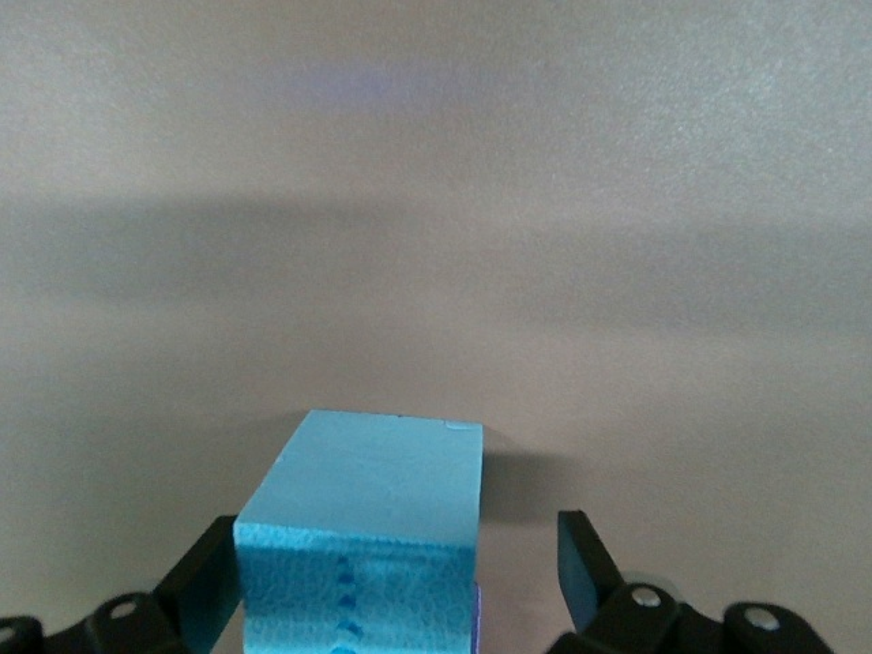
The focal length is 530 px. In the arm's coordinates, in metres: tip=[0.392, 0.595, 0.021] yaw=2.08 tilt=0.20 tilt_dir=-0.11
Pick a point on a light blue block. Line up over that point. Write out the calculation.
Light blue block: pixel (367, 534)
Going straight down, the gripper lands at: (404, 521)
Error right in the picture ~ -0.001 m
Error up in the picture ~ 0.022 m, ignoring height (the point only appears below the landing spot because of the viewpoint)
Picture right, in the arm's axes = (cos(yaw), sin(yaw)) = (cos(2.08), sin(2.08)) = (-0.487, 0.873)
Picture up, in the arm's axes = (-sin(yaw), cos(yaw)) = (-0.873, -0.487)
Move = error right * picture right + error up * picture up = -0.001 * (-0.487, 0.873) + 0.022 * (-0.873, -0.487) = (-0.019, -0.012) m
Goal = tip + move = (0.392, 0.595) + (-0.019, -0.012) = (0.373, 0.583) m
Distance to move = sqrt((-0.019)**2 + (-0.012)**2) = 0.022 m
Lined up before the move (within 0.02 m)? 0.022 >= 0.02, so no
